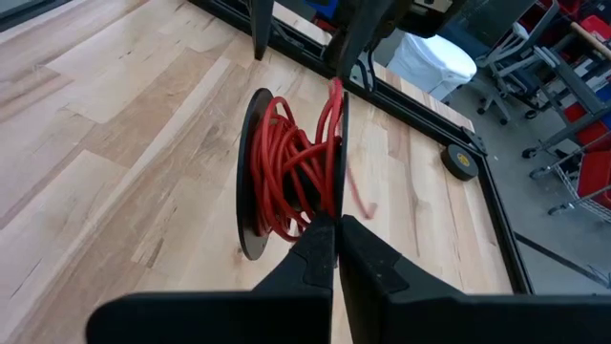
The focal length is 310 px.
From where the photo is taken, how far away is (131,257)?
25.3 cm

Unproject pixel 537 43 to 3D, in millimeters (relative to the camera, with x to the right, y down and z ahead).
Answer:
(2356, -1331, 3128)

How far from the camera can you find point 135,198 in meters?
0.283

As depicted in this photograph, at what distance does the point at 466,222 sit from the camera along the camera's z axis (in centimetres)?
51.2

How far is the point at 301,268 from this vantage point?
66mm

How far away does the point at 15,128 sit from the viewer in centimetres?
27.0

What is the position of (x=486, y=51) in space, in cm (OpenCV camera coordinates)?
(144.1, -98.7, 246.6)

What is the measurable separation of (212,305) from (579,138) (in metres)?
3.702

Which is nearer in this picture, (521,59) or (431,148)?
(431,148)

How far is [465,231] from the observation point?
1.620 feet

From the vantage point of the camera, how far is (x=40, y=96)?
0.298 metres

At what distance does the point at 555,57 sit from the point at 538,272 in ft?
7.504

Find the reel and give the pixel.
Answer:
(290,177)

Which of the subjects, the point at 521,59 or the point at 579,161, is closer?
the point at 579,161

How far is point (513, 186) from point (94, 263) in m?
2.930

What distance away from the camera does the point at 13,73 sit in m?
0.300

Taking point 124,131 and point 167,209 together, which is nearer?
point 167,209

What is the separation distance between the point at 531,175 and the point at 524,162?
178 millimetres
